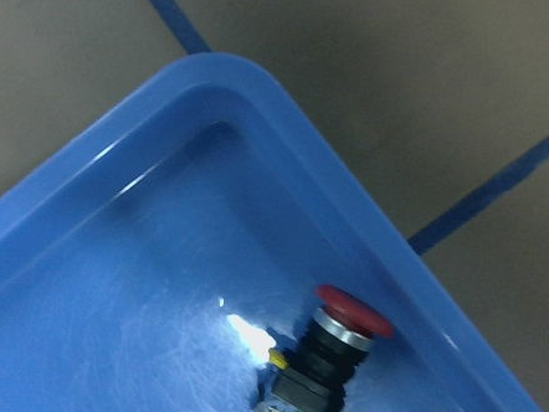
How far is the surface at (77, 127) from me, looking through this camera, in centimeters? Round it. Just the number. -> 27
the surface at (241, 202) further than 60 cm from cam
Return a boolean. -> false
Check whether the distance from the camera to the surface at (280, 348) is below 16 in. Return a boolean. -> true
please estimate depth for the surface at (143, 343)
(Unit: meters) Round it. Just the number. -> 0.26
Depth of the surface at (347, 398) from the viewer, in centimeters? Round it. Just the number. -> 27
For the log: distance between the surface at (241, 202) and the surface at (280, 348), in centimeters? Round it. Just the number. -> 7
